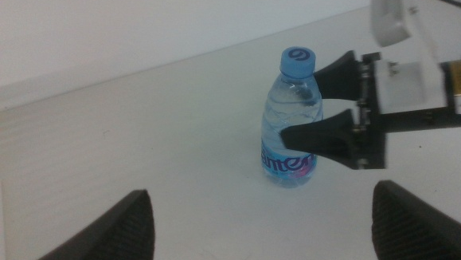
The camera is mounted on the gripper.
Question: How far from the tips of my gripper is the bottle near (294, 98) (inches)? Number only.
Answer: 9.2

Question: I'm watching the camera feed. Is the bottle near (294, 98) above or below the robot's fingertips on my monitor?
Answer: above

